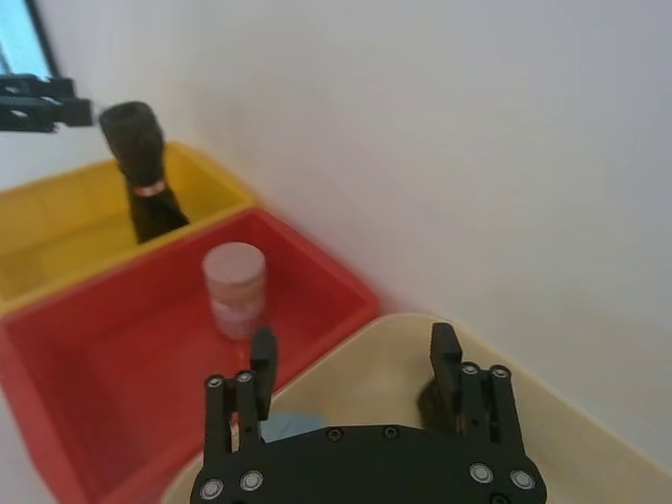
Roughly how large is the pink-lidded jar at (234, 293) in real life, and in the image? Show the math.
Actual size ≈ 8.7 cm
Edges: (234, 243), (234, 339)
Apparent size = 339 - 243 = 96 px
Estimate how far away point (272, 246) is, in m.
0.407
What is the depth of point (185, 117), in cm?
49.5
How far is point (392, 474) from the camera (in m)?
0.102
